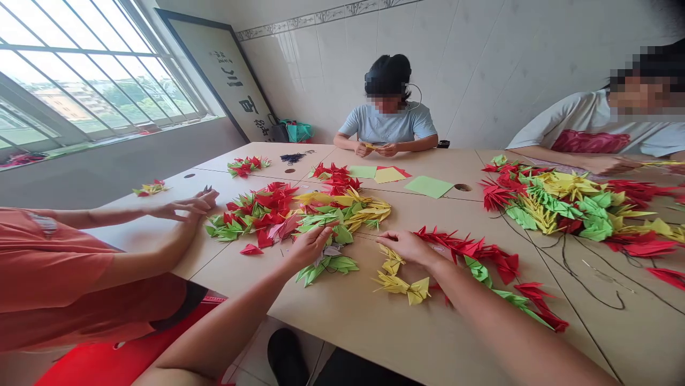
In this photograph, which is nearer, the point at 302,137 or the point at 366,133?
the point at 366,133

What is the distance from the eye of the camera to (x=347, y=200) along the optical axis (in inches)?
20.08

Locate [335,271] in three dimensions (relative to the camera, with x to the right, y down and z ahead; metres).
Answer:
(-0.004, 0.222, 0.366)

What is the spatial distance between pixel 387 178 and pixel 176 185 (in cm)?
101.8

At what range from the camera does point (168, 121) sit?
4.696ft

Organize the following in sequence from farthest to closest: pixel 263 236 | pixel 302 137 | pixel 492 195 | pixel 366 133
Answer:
pixel 302 137 > pixel 366 133 > pixel 492 195 > pixel 263 236

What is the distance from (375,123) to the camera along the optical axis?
949 mm

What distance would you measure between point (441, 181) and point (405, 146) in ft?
0.943

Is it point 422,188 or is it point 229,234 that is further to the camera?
point 422,188

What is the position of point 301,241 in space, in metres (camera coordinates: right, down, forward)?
(-0.070, 0.123, 0.327)

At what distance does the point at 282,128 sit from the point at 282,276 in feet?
7.381

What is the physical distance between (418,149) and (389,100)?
332 mm

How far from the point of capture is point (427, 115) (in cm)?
85.6

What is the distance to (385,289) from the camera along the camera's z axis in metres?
0.316

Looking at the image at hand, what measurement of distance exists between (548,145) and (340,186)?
102.5cm

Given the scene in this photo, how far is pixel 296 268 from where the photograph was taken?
30.0 centimetres

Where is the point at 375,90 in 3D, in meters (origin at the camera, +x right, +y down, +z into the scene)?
(0.173, -0.602, 0.747)

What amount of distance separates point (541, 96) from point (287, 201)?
2.269 metres

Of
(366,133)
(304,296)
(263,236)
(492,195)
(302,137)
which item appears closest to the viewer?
(304,296)

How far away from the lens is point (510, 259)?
0.343 metres

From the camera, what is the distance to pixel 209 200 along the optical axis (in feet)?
1.999

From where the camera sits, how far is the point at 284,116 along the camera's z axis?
2.095m
